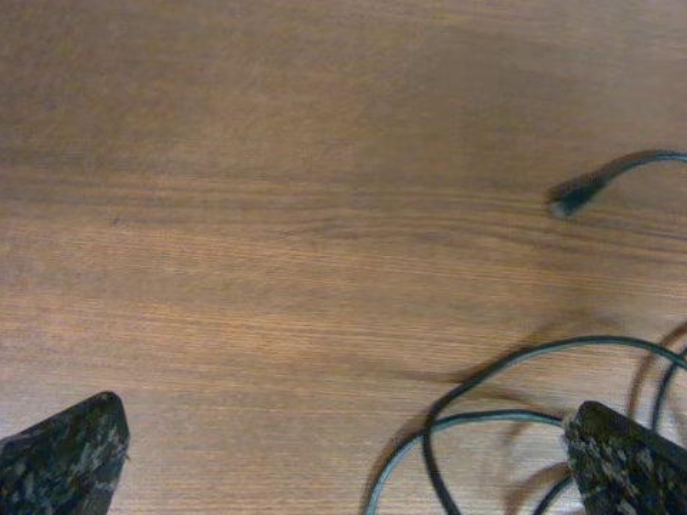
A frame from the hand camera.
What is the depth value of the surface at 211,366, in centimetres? 28.8 centimetres
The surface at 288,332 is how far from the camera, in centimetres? 29.6 centimetres
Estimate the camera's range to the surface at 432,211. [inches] 12.6 inches
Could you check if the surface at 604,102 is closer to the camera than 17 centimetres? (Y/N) N
